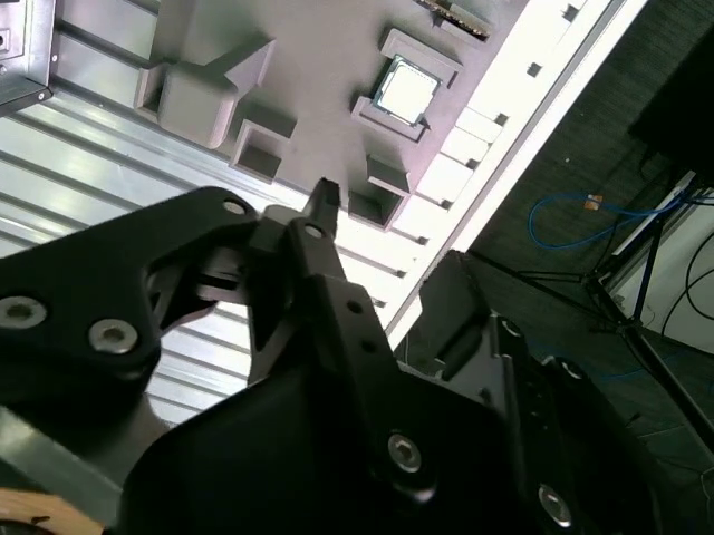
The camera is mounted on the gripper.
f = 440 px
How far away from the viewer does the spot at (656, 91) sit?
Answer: About 112.6 cm
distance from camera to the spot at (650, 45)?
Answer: About 106.6 cm
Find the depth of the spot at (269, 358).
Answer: About 9.9 cm
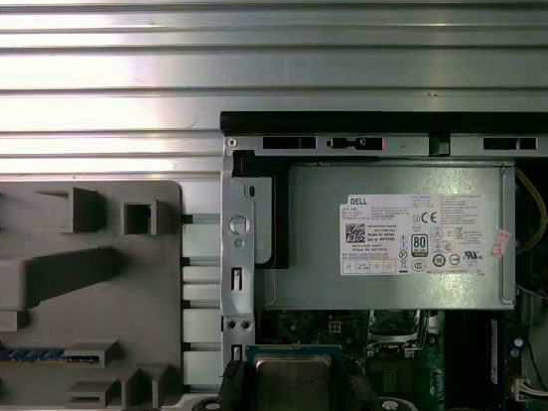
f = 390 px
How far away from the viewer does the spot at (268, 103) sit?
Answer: About 37.2 cm
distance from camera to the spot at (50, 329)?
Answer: About 35.5 cm
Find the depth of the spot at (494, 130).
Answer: About 19.8 cm
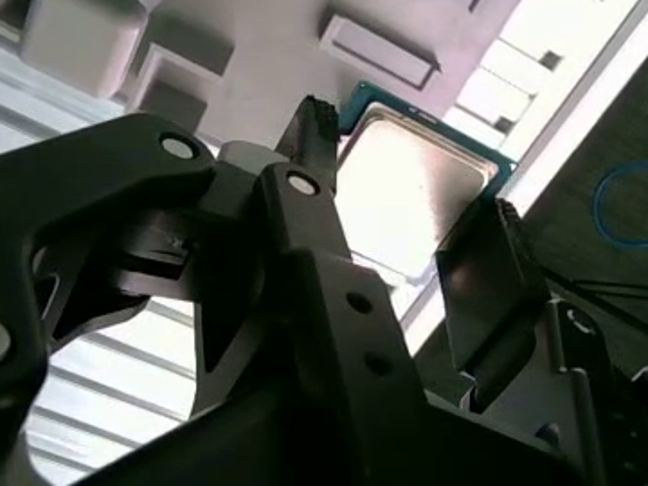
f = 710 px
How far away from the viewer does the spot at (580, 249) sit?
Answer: About 141.5 cm
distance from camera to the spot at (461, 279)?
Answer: About 14.6 cm
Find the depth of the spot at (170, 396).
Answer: About 47.7 cm
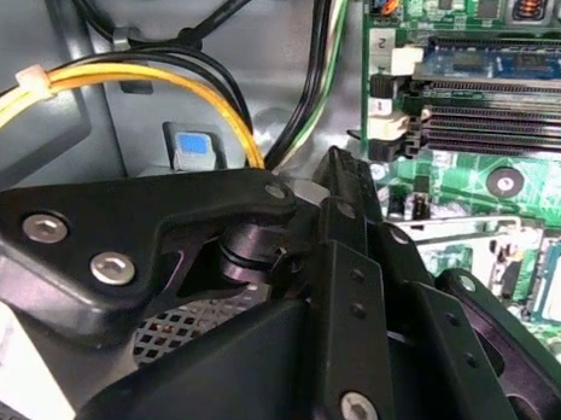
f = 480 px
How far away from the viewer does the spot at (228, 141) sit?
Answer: About 19.4 cm
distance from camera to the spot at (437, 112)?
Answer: About 14.5 cm
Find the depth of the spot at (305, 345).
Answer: About 7.6 cm
